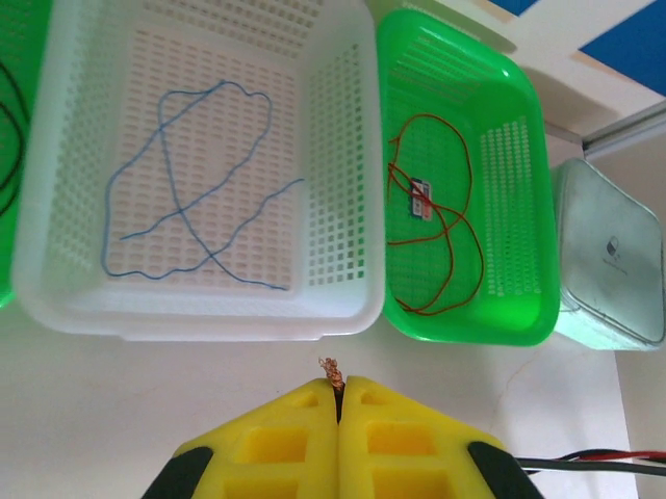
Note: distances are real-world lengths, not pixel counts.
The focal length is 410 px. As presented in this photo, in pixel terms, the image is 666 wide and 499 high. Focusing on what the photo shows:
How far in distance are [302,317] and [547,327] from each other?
0.310 m

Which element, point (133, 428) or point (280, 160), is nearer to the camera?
point (133, 428)

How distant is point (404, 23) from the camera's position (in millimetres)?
457

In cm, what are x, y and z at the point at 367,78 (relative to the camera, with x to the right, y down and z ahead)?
(3.4, -16.9, 40.5)

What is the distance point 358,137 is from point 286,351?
0.225 metres

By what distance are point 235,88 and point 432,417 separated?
0.438 metres

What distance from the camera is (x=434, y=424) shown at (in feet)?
0.228

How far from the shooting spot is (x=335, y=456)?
0.061 m

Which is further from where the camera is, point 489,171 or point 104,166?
point 489,171

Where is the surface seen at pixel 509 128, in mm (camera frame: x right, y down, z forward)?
(246, -169, 569)

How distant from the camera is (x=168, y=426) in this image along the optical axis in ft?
1.151

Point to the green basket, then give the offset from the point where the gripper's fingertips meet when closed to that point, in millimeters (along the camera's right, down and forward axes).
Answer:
(515, 208), offset (240, -89, 448)

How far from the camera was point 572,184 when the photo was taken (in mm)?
561

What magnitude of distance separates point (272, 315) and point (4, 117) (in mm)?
278

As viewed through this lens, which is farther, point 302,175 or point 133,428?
point 302,175

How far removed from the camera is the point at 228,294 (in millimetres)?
393

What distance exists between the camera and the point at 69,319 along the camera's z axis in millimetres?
246

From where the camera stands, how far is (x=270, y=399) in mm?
397
